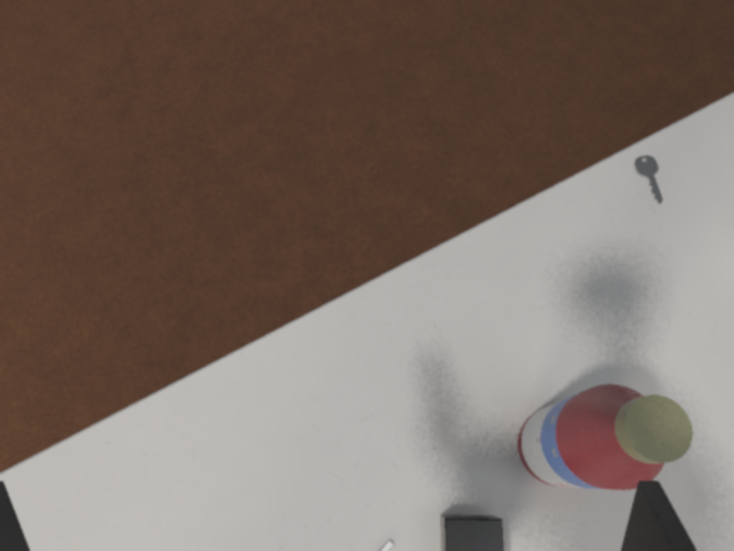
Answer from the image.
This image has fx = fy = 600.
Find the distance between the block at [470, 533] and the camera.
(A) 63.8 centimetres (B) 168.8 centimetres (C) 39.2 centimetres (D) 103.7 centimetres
C
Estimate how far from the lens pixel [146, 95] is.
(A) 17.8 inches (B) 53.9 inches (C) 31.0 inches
B
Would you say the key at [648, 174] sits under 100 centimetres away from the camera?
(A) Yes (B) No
A
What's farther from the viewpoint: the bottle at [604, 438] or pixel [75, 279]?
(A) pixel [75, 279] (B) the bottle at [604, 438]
A
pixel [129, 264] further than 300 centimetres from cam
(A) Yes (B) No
B
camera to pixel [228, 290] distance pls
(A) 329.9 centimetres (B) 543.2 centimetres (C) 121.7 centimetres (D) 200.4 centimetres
C
